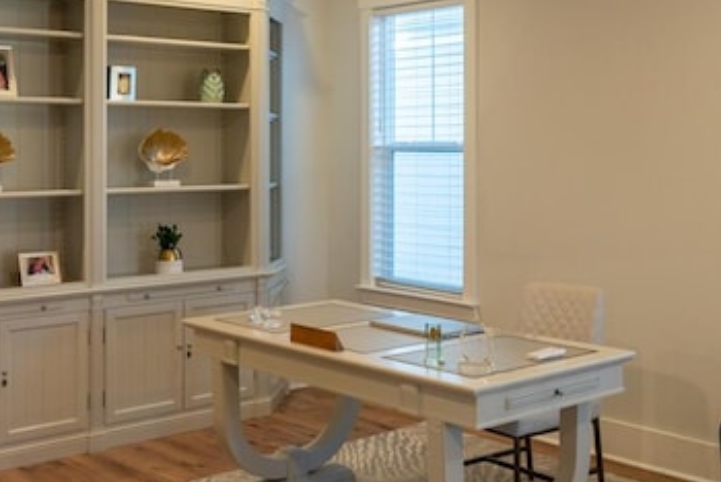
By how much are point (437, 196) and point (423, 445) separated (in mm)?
1495

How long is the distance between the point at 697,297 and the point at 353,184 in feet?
8.28

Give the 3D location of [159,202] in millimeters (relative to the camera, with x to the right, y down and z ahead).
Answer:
(-1125, -211, 5895)

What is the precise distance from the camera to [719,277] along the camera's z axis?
4.49 meters

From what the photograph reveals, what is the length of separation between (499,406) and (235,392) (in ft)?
4.72

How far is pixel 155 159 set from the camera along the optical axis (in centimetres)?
573

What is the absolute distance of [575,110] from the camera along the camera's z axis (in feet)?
16.7

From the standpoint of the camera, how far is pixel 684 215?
4.62 metres

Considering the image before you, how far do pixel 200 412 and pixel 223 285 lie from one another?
0.72m

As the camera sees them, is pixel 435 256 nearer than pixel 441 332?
No

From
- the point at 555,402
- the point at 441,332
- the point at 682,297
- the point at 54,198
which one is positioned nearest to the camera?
the point at 555,402

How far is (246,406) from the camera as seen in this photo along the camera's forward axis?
585 cm

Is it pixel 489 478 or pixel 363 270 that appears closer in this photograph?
pixel 489 478

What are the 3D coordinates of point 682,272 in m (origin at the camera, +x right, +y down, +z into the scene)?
(1.47, 0.14, 4.64)

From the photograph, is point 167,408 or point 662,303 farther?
point 167,408

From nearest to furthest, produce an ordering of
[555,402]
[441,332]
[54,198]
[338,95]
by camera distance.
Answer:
1. [555,402]
2. [441,332]
3. [54,198]
4. [338,95]

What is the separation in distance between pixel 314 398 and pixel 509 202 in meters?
1.83

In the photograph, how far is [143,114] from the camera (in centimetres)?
583

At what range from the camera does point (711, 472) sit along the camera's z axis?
14.9ft

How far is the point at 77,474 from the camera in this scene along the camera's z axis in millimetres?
4916

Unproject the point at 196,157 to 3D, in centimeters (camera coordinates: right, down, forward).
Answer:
(-94, -48, 604)

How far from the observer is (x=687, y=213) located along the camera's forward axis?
461 centimetres

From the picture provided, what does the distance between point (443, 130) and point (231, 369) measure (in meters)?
2.25
